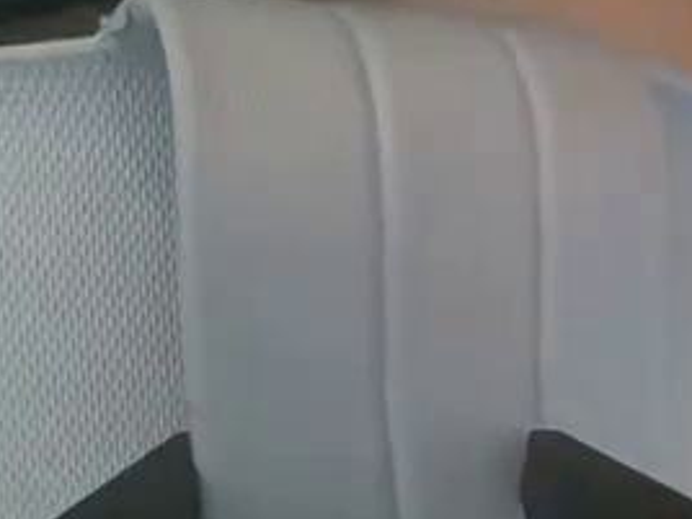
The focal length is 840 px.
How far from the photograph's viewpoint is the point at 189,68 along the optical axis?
10.0 centimetres

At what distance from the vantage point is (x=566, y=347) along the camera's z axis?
118 mm

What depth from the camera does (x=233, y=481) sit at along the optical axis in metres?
0.10

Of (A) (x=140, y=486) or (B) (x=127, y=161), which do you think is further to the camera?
(B) (x=127, y=161)

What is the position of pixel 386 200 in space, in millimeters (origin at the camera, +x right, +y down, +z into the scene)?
(5, -7, 106)

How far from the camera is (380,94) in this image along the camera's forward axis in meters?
0.11

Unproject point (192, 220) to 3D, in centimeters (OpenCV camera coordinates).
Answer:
(-1.8, -0.4, 9.7)

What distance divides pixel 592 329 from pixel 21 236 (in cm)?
8.4

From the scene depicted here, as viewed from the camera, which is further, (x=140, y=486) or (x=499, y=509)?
(x=499, y=509)

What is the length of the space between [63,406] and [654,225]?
0.09 m

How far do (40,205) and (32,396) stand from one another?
2.9 centimetres

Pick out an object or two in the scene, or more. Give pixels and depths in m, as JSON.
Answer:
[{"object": "light beige foam slide", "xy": [336, 329], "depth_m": 0.104}]

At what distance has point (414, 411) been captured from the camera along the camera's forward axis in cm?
10.8

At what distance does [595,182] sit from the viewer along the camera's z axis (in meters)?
0.12

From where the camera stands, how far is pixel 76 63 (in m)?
0.12

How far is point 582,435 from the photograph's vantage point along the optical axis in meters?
0.12
